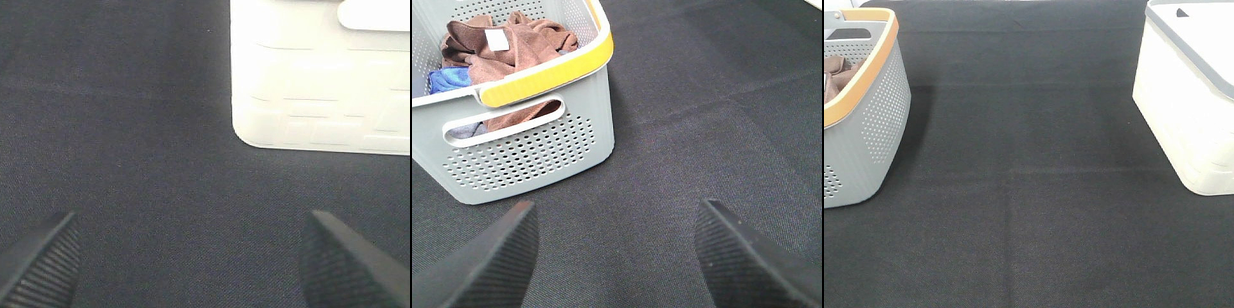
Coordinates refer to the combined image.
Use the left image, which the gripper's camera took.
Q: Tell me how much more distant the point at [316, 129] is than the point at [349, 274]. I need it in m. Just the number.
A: 0.269
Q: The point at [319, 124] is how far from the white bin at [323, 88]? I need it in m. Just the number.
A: 0.048
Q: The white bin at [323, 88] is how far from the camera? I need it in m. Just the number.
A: 0.315
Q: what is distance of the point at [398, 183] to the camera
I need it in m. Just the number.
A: 0.381
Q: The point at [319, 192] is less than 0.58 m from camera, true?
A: yes
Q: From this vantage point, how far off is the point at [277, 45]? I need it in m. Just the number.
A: 0.282
